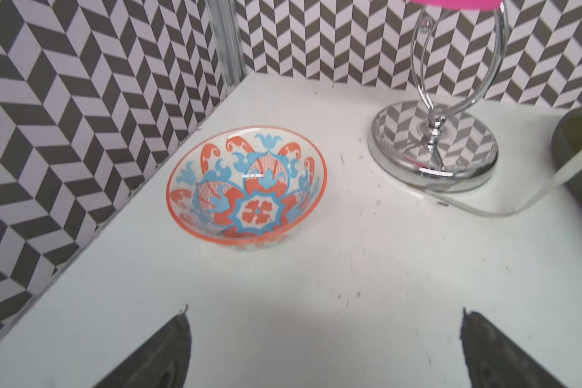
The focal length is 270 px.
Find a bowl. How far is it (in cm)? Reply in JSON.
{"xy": [247, 188], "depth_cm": 26.7}
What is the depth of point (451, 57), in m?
0.41
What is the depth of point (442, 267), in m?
0.23
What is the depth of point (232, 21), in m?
0.46
